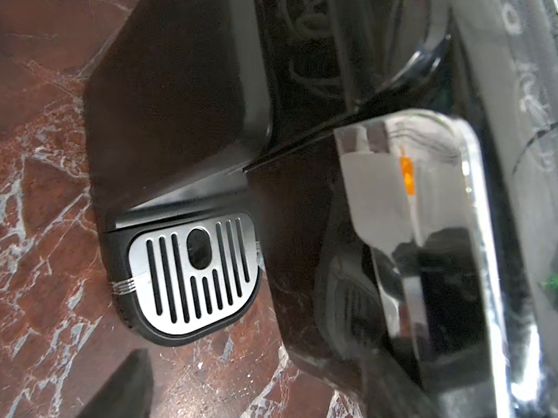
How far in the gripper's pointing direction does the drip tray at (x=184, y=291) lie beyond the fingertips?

121 mm

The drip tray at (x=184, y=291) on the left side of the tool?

yes

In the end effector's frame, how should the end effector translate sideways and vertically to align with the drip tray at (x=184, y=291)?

left by 51 mm; down by 97 mm

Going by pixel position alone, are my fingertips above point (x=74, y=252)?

no

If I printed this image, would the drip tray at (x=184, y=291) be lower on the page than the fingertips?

no

